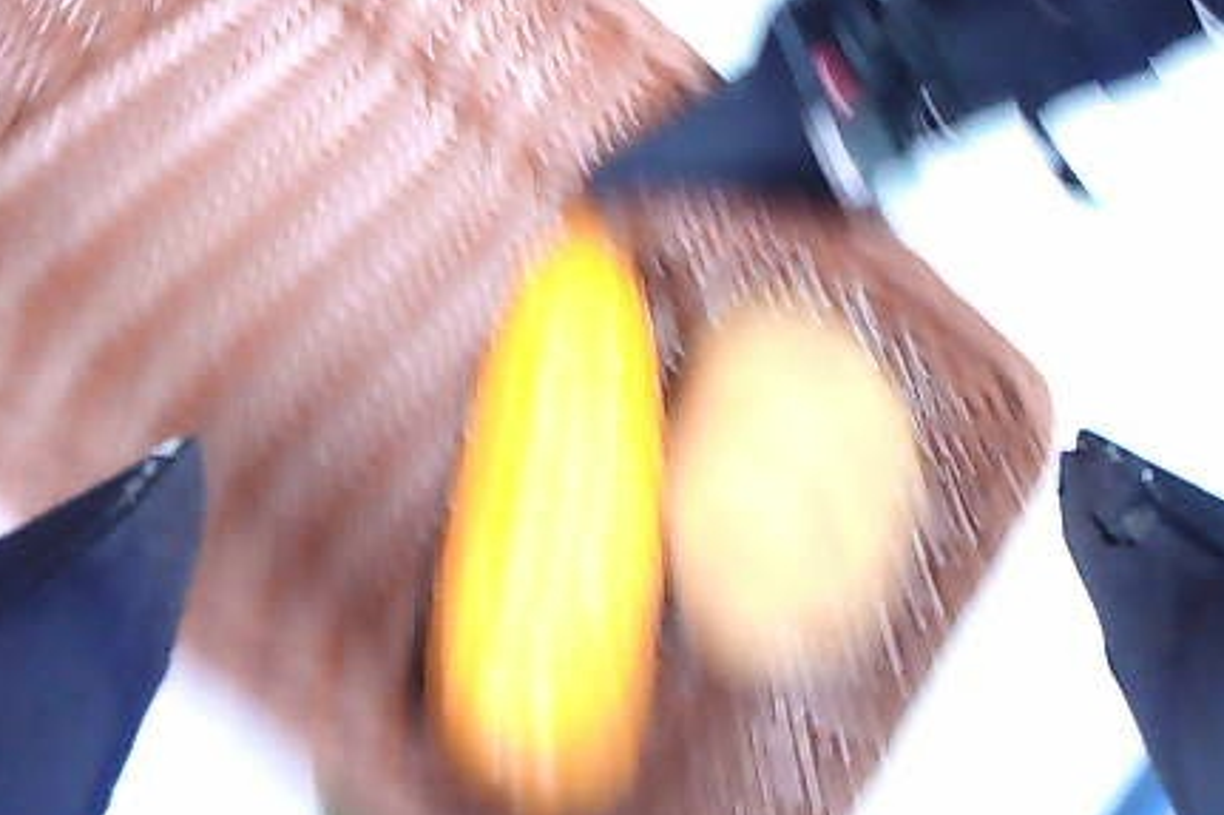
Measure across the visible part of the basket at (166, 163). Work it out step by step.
True span ≈ 17.8 cm
Edges: (211, 510), (644, 13)
Span in pixels = √((644 - 211)² + (510 - 13)²) = 659 px
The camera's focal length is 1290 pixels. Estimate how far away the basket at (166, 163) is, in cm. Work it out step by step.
Distance from the camera = focal length · true span / span in pixels = 1290 · 17.8 / 659 = 34.8 cm
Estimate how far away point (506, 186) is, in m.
0.40
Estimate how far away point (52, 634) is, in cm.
9.1
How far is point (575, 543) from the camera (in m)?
0.29
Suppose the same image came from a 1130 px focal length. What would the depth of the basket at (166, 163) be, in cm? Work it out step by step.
Distance from the camera = focal length · true span / span in pixels = 1130 · 17.8 / 659 = 30.5 cm
